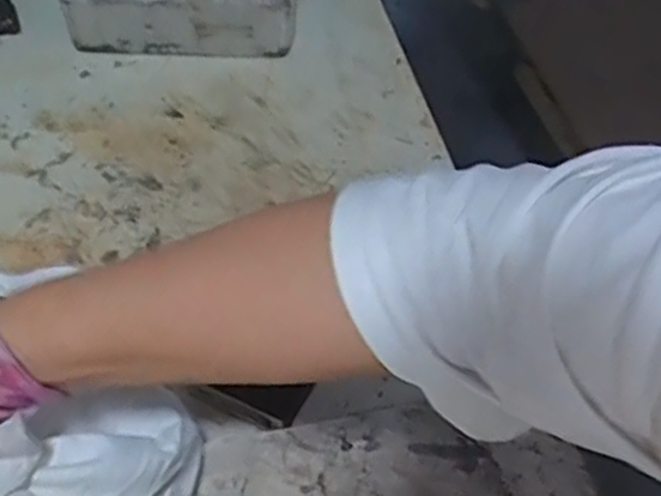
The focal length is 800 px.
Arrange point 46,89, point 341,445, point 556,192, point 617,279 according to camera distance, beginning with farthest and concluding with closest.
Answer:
point 46,89
point 341,445
point 556,192
point 617,279

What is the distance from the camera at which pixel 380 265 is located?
0.289m

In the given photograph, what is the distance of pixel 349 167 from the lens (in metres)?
0.662

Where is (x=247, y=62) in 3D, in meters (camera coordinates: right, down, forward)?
(-0.078, -0.174, 0.744)

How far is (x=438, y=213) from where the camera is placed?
11.40 inches

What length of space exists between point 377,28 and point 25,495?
576 millimetres

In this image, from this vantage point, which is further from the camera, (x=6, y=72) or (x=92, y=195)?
(x=6, y=72)

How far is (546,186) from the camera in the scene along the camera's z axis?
277mm

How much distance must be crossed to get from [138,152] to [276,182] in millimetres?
124

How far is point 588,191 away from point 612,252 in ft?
0.106

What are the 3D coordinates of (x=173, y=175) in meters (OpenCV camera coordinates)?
(-0.129, -0.059, 0.648)

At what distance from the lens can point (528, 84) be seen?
2.023 m

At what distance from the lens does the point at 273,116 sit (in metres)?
0.697

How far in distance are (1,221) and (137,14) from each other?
231 mm

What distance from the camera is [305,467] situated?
0.470 meters

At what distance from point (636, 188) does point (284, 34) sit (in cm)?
54.1

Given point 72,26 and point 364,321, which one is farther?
point 72,26

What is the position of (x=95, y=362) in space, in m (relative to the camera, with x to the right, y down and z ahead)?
(-0.094, 0.046, 0.317)

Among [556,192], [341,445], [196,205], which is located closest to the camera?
[556,192]

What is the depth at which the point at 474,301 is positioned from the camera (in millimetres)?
269

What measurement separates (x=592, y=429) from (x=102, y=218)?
449 millimetres

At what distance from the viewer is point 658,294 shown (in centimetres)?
22.0

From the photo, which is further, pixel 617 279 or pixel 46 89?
pixel 46 89
